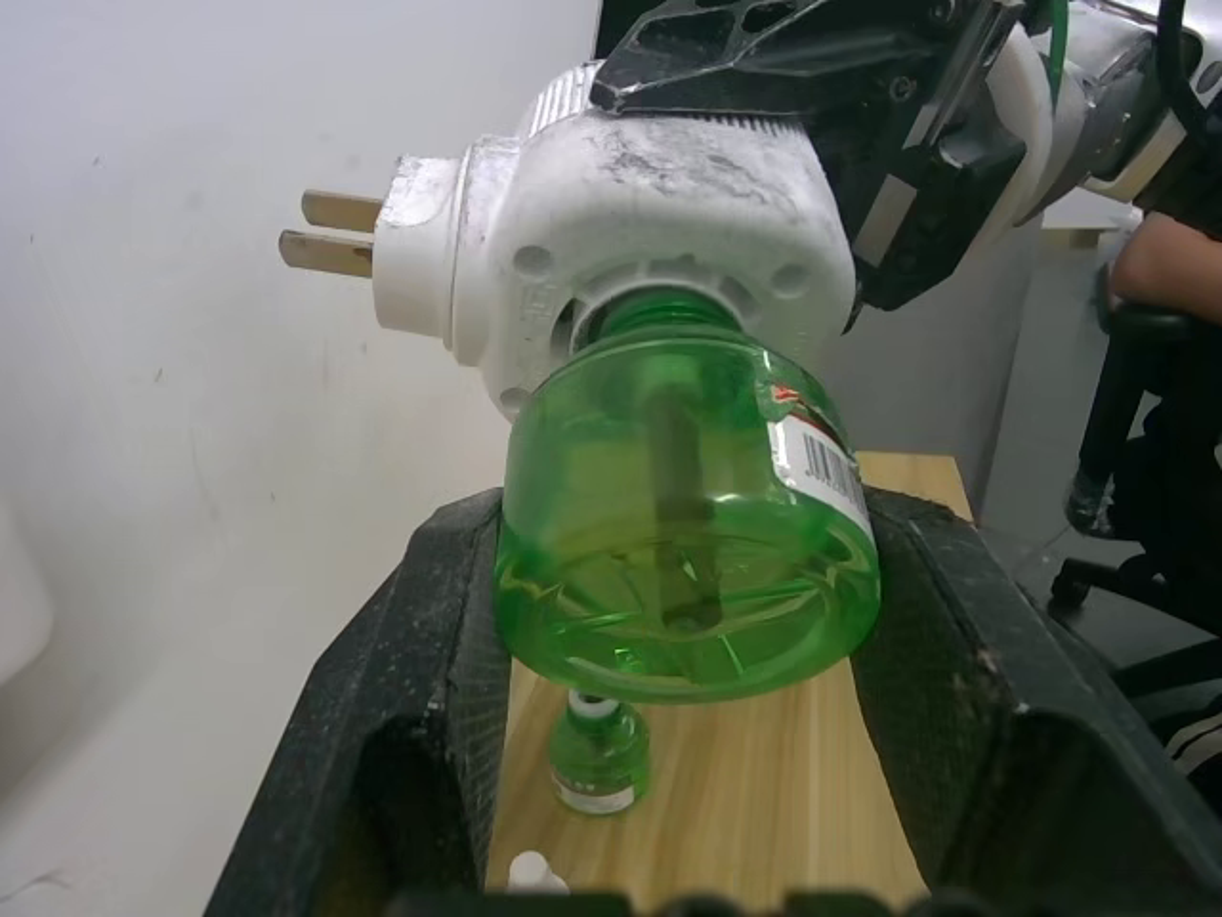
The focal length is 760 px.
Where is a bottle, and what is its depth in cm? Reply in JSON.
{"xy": [690, 558], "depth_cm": 7.4}
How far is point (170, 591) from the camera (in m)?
0.241
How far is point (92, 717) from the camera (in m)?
0.215
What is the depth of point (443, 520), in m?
0.087
